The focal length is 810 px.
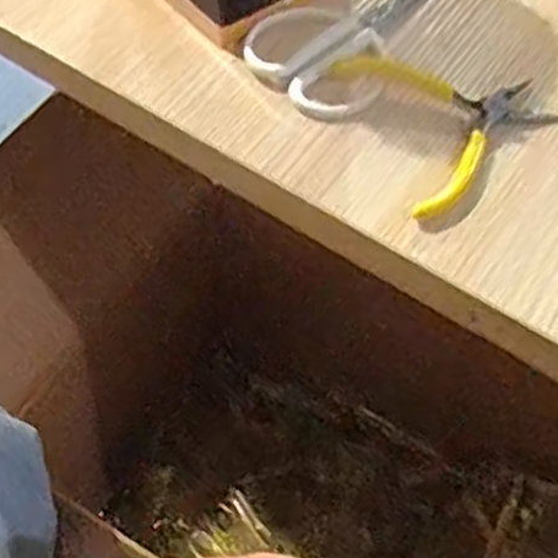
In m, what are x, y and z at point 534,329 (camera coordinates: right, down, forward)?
(0.116, 0.023, 0.370)

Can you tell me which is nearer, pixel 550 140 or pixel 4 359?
pixel 550 140

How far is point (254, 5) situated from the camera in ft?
1.483

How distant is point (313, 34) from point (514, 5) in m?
0.132

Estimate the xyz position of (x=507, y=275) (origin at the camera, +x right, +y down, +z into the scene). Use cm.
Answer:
(10.7, -0.2, 38.3)

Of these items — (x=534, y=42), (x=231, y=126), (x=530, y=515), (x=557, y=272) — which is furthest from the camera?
(x=530, y=515)

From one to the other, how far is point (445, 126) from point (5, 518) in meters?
0.342

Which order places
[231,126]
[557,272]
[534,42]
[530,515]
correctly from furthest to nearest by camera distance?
1. [530,515]
2. [534,42]
3. [231,126]
4. [557,272]

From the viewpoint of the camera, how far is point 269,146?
0.418m

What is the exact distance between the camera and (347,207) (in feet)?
1.309

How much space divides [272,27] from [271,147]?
7.8cm

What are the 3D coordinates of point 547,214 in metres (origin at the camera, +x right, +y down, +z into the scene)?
(0.132, -0.032, 0.405)

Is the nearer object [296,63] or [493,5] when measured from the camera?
[296,63]

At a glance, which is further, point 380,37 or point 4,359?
point 4,359

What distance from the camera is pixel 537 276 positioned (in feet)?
1.254

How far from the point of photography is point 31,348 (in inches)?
25.30

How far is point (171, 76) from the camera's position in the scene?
44.0 cm

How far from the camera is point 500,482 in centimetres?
86.5

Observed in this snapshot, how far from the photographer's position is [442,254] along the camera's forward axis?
0.387 m

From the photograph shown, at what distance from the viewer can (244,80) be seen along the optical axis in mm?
440

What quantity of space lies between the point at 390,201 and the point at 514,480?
561mm

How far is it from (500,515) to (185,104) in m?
0.609

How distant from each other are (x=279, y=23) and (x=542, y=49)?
0.152 metres
